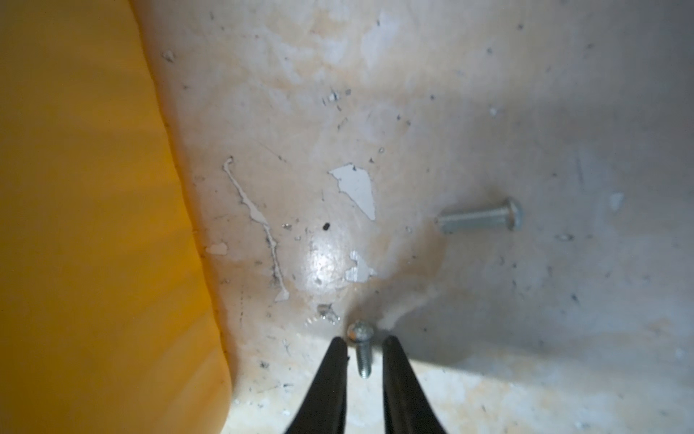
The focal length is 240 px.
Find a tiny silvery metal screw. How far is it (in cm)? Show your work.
Pixel: (360, 330)
Edge pixels: (357, 367), (361, 320)
Apparent span = √((361 - 357)² + (367 - 320)²) = 47 px
Actual span ≈ 1.9 cm
Distance = focal length · actual span / apparent span = 240 · 1.9 / 47 = 9.7 cm
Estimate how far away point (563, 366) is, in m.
0.088
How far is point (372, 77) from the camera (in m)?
0.074
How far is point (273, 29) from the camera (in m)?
0.074
